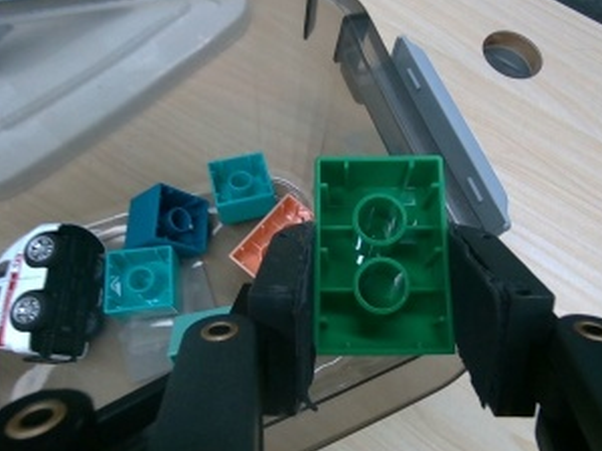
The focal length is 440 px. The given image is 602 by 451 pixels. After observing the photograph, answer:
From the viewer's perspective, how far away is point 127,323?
0.241 meters

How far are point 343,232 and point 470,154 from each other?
0.083 m

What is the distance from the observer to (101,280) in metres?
0.235

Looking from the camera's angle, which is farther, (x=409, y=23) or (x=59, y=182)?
(x=409, y=23)

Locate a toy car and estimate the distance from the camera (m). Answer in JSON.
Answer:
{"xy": [39, 288], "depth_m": 0.202}

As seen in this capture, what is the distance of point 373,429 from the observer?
22.5cm

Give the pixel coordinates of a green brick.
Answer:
(383, 254)

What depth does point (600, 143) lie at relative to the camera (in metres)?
0.303

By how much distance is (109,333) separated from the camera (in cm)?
23.8

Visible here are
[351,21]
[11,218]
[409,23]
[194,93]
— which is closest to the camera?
[351,21]

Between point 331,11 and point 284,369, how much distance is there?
0.143 m

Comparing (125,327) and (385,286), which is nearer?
(385,286)

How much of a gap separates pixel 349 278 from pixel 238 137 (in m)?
0.213

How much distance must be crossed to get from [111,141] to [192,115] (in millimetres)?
52

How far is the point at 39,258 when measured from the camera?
0.677 feet

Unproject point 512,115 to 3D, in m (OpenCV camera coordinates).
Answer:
(0.156, -0.081, 0.309)

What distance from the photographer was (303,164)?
28.0 cm

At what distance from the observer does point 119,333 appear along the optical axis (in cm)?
23.9

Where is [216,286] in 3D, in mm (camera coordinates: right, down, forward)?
(-47, 34, 250)
